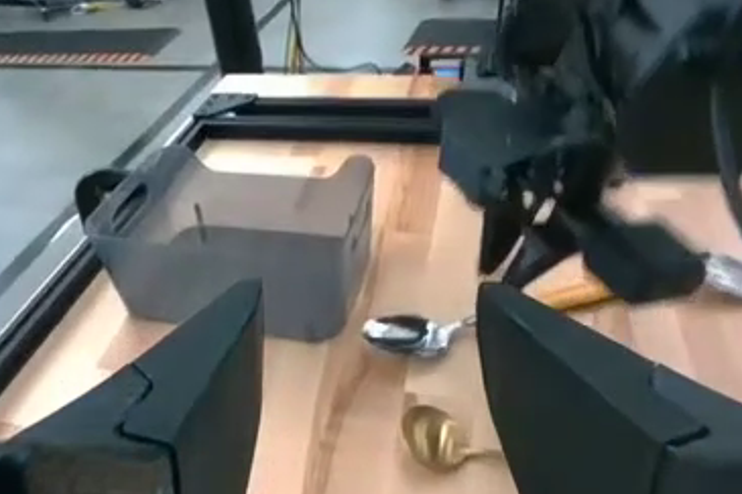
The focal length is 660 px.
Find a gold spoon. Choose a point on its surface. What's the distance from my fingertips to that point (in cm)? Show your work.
Where the fingertips would meet: pixel (374, 308), depth ≈ 11.0 cm
Gold spoon: pixel (440, 450), depth ≈ 37.4 cm
Forward = object depth - fingertip depth = 37.4 - 11.0 = 26.4 cm
Right of the fingertips ≈ 6.2 cm
Down from the fingertips ≈ 12.8 cm
Straight-line distance = sqrt(forward^2 + right^2 + down^2) = sqrt(26.4^2 + 6.2^2 + 12.8^2) = 30.0 cm
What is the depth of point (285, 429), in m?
0.405
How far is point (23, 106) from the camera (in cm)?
311.9
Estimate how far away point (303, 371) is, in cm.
44.3
